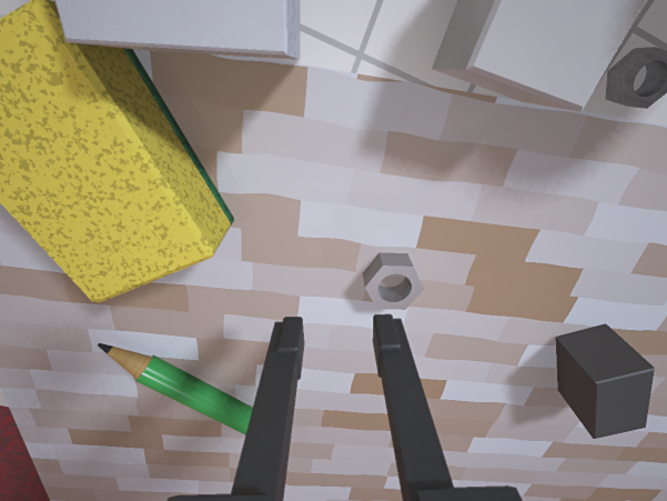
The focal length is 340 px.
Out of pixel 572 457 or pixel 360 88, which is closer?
pixel 360 88

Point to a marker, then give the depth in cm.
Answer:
[182,388], 19.9 cm

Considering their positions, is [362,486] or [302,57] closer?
[302,57]

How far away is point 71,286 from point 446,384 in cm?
22.5

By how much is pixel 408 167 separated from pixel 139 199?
10.9 centimetres

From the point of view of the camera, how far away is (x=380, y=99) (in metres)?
0.142

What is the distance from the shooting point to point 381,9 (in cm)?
12.8

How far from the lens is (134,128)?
114 millimetres

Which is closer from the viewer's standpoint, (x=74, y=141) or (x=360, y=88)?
(x=74, y=141)

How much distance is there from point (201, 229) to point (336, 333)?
0.339 ft

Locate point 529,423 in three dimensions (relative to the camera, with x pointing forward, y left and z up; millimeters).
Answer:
(243, -140, -123)

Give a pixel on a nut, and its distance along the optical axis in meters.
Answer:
(396, 292), 0.180 meters

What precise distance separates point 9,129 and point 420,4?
0.145m

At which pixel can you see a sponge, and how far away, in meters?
[91,157], 0.115 meters

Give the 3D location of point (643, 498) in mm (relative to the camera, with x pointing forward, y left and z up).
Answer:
(294, -269, -215)

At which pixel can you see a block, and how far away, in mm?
(538, 39), 99 mm

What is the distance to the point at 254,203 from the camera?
162 millimetres

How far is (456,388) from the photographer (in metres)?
0.224

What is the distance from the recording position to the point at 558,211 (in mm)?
167

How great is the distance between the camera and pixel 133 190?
0.120 metres

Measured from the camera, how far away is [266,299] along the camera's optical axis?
0.188 meters
